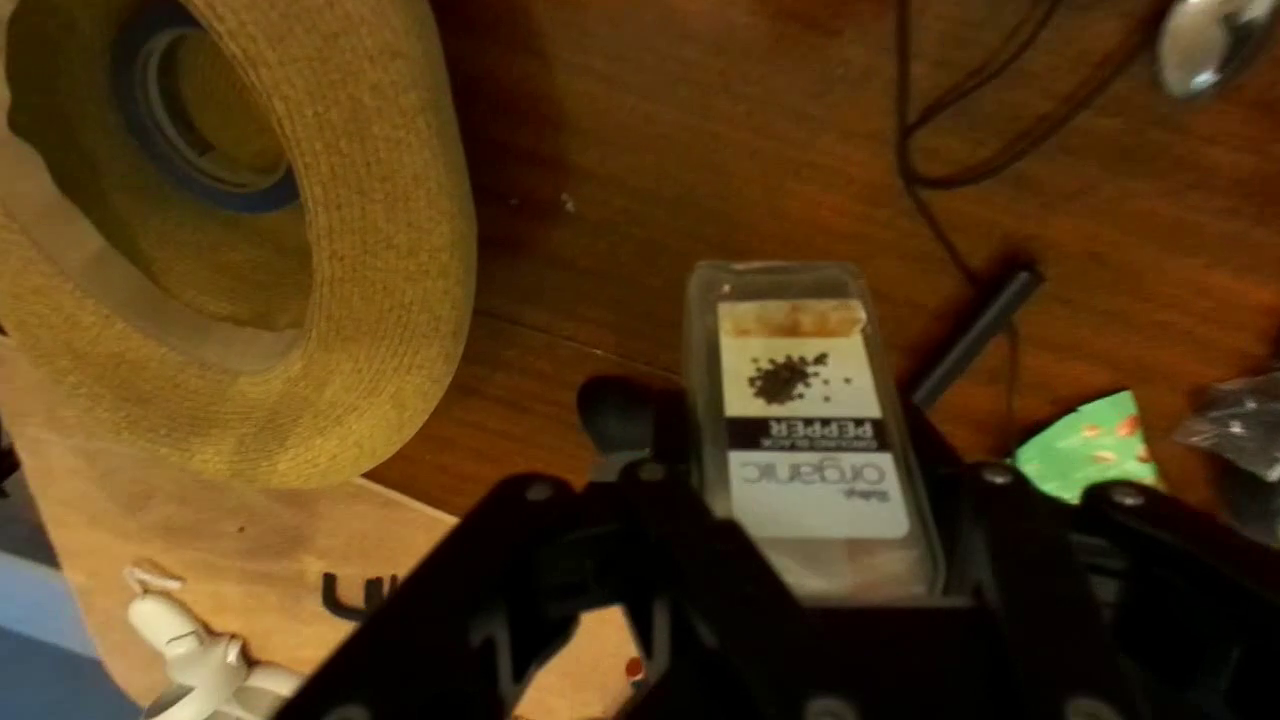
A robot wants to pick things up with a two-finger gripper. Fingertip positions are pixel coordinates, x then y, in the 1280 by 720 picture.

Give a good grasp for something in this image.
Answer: [[919, 296], [1023, 345]]

